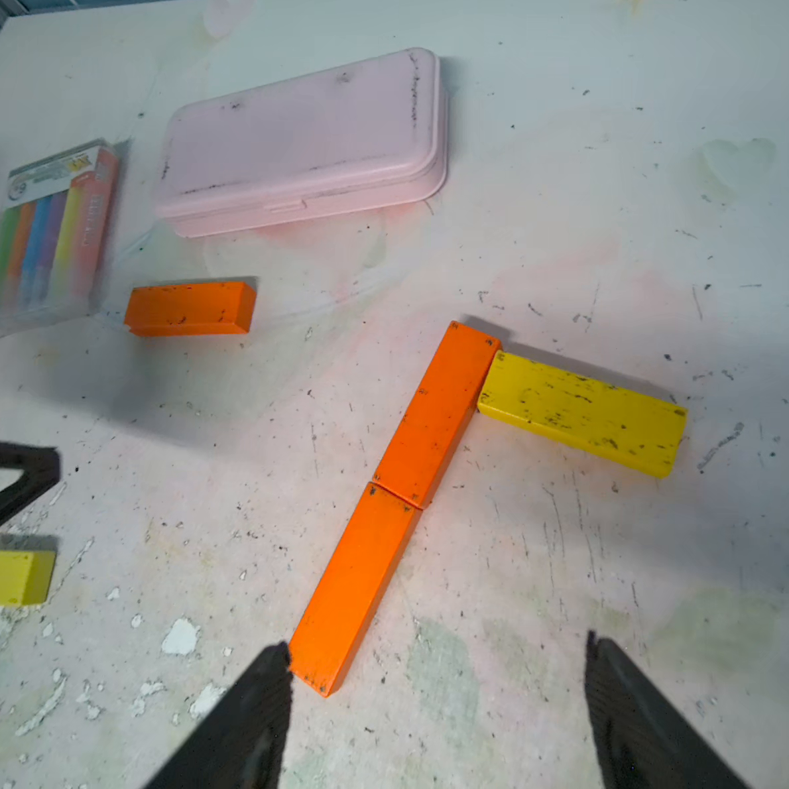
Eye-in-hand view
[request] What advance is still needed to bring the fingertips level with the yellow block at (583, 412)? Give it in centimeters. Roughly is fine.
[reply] 12 cm.
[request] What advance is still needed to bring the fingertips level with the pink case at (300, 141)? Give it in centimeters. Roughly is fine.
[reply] 25 cm.
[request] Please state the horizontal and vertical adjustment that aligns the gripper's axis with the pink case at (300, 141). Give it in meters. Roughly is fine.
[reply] Left by 0.08 m, up by 0.10 m.
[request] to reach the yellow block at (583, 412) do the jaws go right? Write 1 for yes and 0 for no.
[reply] 1
